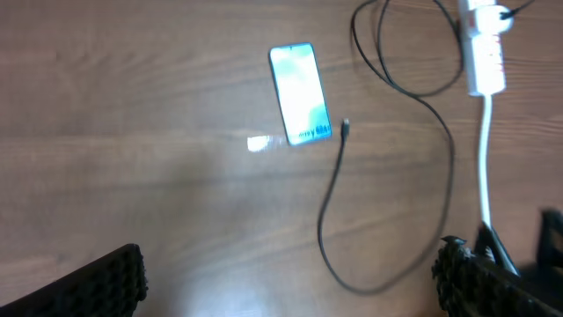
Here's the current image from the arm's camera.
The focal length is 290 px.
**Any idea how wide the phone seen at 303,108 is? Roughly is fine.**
approx. 74 millimetres

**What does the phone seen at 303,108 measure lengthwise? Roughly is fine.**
approx. 161 millimetres

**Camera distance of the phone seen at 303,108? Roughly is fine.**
approx. 468 millimetres

